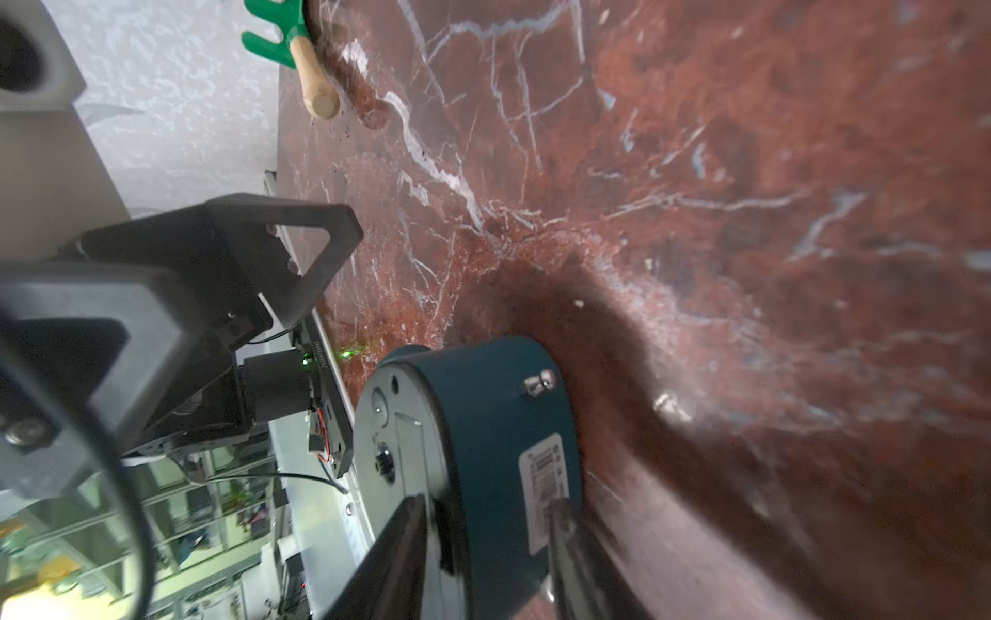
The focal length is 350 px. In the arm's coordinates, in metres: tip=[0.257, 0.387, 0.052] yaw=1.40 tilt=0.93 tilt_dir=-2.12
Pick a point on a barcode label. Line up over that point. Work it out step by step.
Barcode label: pixel (542, 461)
Going straight down, the gripper lands at: (486, 510)
Offset right in the image ≈ 0.002 m
Offset up in the image ≈ 0.007 m
Image right, in the arm's axes = (cos(yaw), sin(yaw)) = (cos(1.40), sin(1.40)) = (0.170, 0.985)
Image up, in the arm's axes = (-sin(yaw), cos(yaw)) = (-0.985, 0.170)
Move = offset right · image right + offset up · image up = 0.002 · (0.170, 0.985) + 0.007 · (-0.985, 0.170) = (-0.007, 0.003) m
Target = tip + move = (0.257, 0.387) + (-0.007, 0.003) = (0.250, 0.390) m
Distance to move = √((-0.007)² + 0.003²) = 0.008 m
Lined up already (within 0.02 m)? 0.008 < 0.02, so yes
